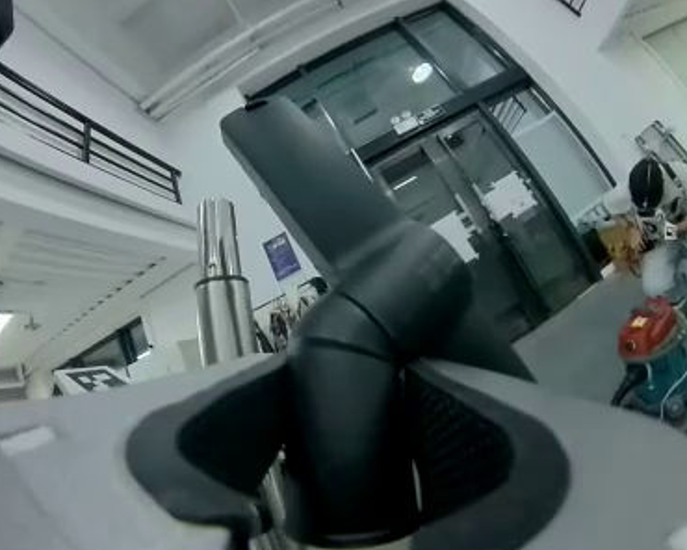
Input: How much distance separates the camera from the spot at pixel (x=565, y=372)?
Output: Around 1.60 meters
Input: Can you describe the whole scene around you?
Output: A large dark jointed part fills the middle of the view, rising from a grey surface, with a shiny metal post beside it. Behind it is a white-walled indoor space with dark-framed glass doors, a balcony railing and a blue poster. On the right, a person is near a red and teal machine on the floor.
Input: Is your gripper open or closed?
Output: Can't tell from this view
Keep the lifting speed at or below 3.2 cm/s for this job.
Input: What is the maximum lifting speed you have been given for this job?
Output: The maximum lifting speed is 3.2 cm/s.
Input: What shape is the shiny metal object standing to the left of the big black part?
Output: It is an upright cylinder.
